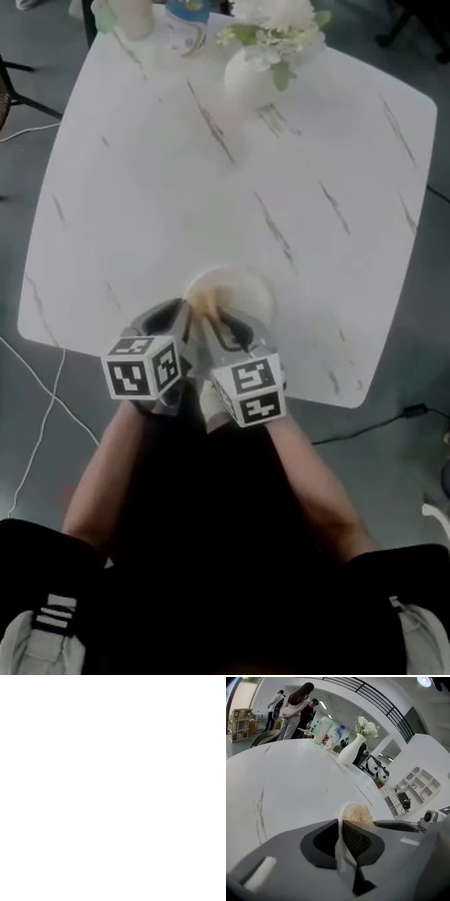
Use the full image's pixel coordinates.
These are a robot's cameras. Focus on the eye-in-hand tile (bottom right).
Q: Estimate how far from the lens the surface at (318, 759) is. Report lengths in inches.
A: about 10.1 inches
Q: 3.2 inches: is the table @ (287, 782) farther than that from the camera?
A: yep
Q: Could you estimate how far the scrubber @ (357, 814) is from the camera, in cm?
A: about 10.8 centimeters
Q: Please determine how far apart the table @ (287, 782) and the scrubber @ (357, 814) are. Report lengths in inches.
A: about 5.8 inches
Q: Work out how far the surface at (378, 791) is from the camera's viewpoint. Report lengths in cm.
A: about 47.7 centimeters
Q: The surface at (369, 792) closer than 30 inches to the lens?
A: yep
